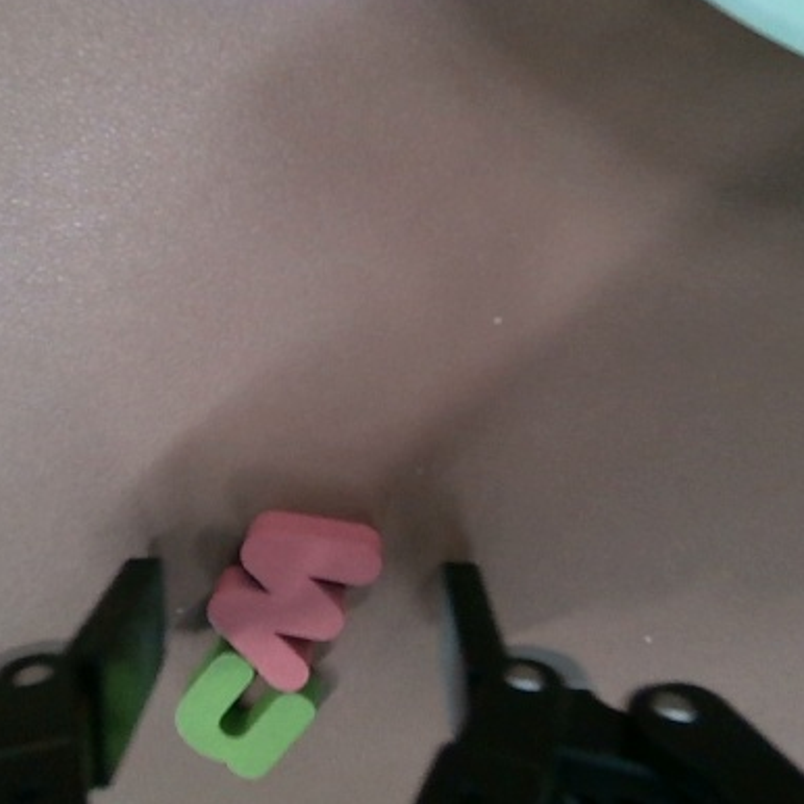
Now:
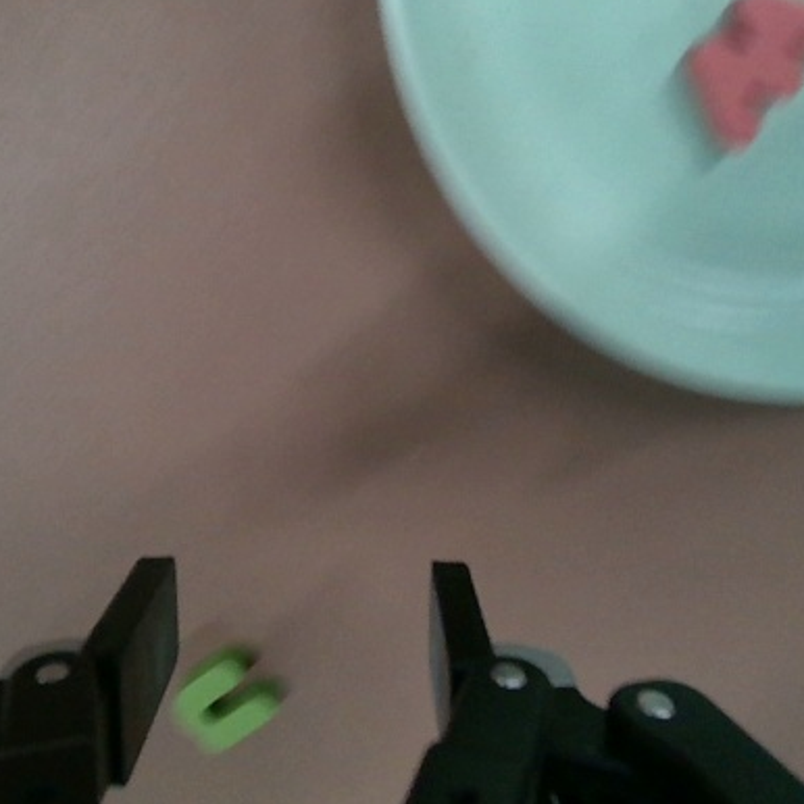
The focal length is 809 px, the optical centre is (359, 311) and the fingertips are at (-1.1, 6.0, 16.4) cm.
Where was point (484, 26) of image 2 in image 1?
out of view
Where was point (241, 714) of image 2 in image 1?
[271, 722]
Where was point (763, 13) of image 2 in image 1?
out of view
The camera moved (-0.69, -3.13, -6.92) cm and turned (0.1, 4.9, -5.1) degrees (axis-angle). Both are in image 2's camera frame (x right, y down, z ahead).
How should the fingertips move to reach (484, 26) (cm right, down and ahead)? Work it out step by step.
In image 1: out of view, so can't triangulate
Depth ≈ 17.8 cm
Right of the camera = (x − centre x) × depth / focal length = (484 − 359) × 17.8 / 809 = 2.8 cm
Down from the camera = (y − centre y) × depth / focal length = (26 − 311) × 17.8 / 809 = -6.3 cm
From the fingertips = (right, down, depth) − fingertips = (2.8, -6.3, 17.8) − (-1.1, 6.0, 16.4) = (3.9, -12.3, 1.4) cm
Between the fingers? no
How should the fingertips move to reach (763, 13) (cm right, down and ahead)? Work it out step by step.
In image 1: out of view, so can't triangulate
Depth ≈ 17.9 cm
Right of the camera = (x − centre x) × depth / focal length = (763 − 359) × 17.9 / 809 = 8.9 cm
Down from the camera = (y − centre y) × depth / focal length = (13 − 311) × 17.9 / 809 = -6.6 cm
From the fingertips = (right, down, depth) − fingertips = (8.9, -6.6, 17.9) − (-1.1, 6.0, 16.4) = (10.0, -12.6, 1.5) cm
Between the fingers? no
